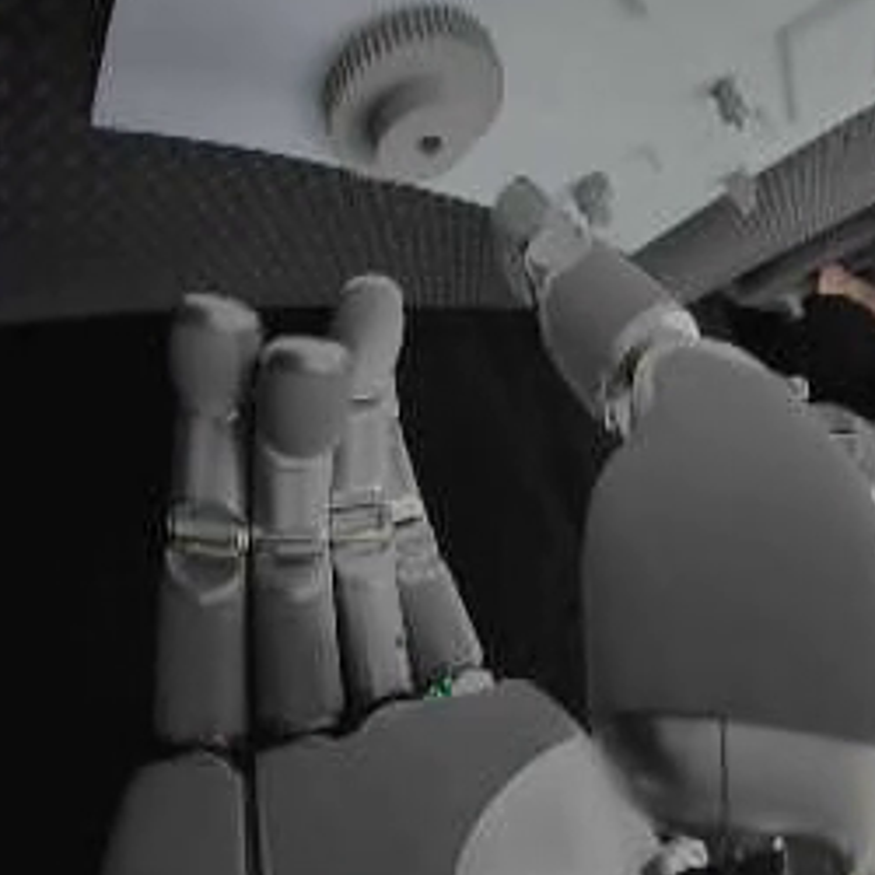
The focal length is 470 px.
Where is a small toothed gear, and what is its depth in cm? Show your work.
Pixel: (411, 92)
Endpoints: (351, 159), (476, 22)
Size in the image = √((476 - 351)² + (159 - 22)²) = 185 px
True size ≈ 5.4 cm
Depth = focal length × true size / size in the image = 470 × 5.4 / 185 = 13.7 cm
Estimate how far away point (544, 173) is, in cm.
23.3
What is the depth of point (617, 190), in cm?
28.0
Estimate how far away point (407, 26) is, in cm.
11.6
